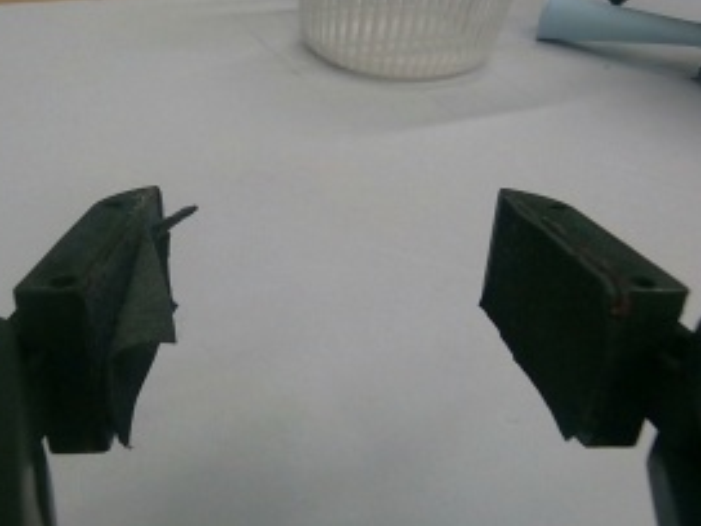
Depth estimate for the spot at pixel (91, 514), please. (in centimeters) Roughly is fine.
13 centimeters

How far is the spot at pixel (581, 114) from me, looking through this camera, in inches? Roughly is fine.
13 inches

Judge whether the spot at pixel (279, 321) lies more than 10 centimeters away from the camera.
yes

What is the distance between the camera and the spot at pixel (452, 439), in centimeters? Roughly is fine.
16 centimeters

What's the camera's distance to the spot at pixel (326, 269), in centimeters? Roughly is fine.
20 centimeters

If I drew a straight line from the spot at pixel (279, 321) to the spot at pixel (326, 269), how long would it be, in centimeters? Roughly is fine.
3 centimeters

